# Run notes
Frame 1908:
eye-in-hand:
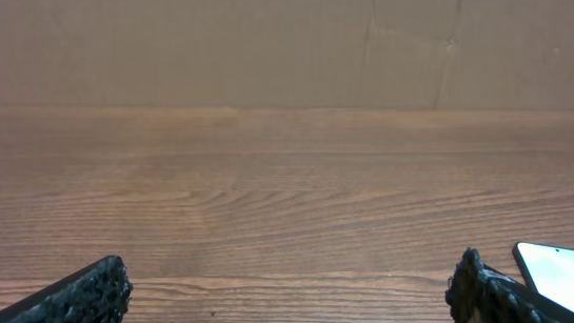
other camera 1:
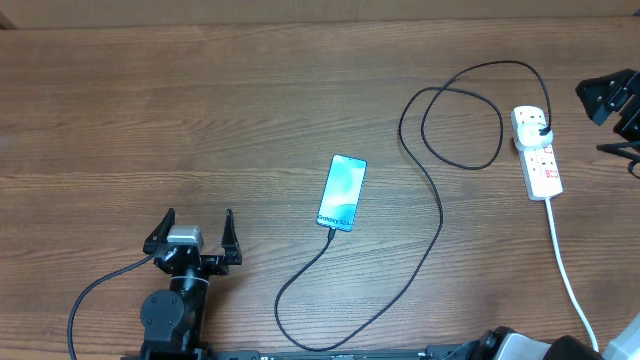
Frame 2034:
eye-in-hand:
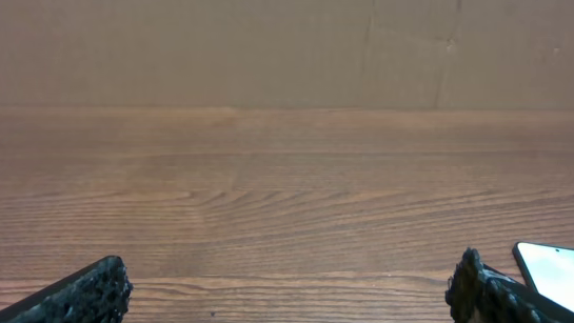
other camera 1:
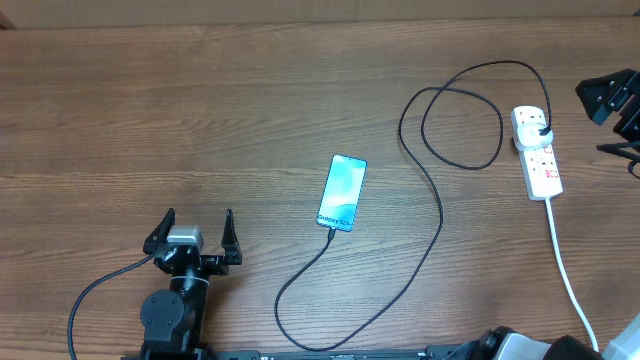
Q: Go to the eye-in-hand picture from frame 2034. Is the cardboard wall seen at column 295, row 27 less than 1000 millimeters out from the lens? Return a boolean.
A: true
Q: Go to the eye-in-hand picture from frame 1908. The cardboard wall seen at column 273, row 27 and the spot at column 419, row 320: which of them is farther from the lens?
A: Of the two, the cardboard wall seen at column 273, row 27 and the spot at column 419, row 320, the farther is the cardboard wall seen at column 273, row 27.
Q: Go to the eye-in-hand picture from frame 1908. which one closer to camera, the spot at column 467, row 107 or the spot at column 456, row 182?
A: From the camera's viewpoint, the closer of the spot at column 467, row 107 and the spot at column 456, row 182 is the spot at column 456, row 182.
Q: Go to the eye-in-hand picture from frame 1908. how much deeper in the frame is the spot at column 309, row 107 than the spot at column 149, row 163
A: Behind the spot at column 149, row 163, at a greater camera distance, sits the spot at column 309, row 107, by 169 millimeters.
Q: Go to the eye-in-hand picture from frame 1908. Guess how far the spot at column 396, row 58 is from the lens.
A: The spot at column 396, row 58 is at a depth of 589 millimeters.
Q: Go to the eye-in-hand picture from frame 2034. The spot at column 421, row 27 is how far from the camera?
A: From the look of it, the spot at column 421, row 27 is 564 millimeters from the camera.
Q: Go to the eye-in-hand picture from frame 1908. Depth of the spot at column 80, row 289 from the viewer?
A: The spot at column 80, row 289 is at a depth of 76 millimeters.
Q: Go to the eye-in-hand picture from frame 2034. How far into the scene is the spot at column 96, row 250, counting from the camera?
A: The range from the camera to the spot at column 96, row 250 is 327 millimeters.
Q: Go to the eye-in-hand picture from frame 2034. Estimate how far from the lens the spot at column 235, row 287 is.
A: The range from the camera to the spot at column 235, row 287 is 294 millimeters.
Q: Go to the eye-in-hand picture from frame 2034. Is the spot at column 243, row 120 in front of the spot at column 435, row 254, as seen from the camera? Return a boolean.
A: false
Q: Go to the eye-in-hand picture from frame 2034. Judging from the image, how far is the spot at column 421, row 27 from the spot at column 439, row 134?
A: Straight-line distance, the spot at column 421, row 27 to the spot at column 439, row 134: 184 millimeters.
